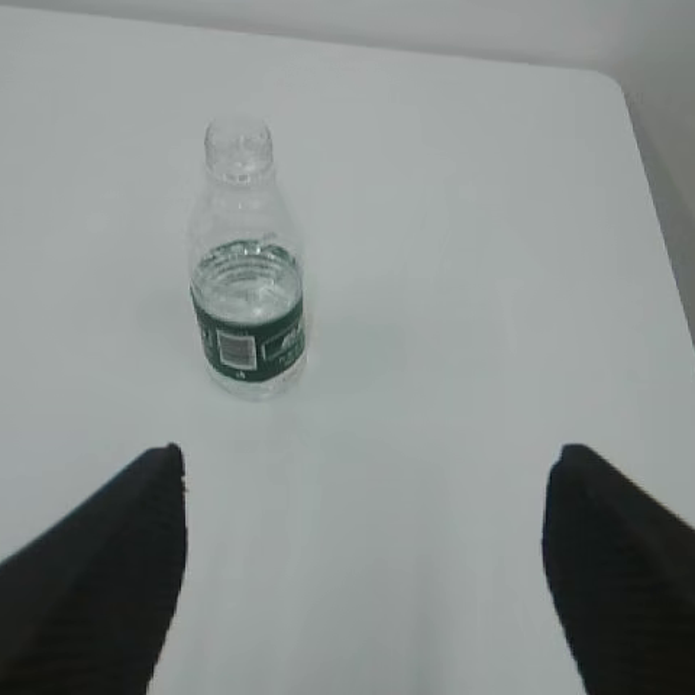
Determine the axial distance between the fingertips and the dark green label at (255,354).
Roughly 24.4 centimeters.
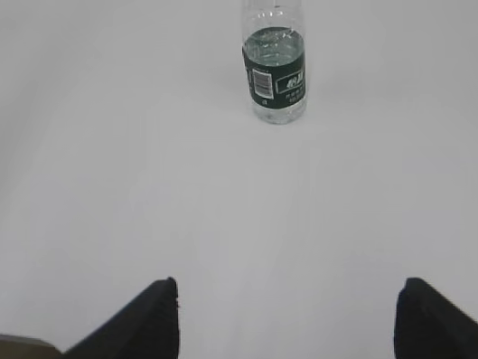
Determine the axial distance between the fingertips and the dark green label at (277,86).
Roughly 34.3 centimeters.
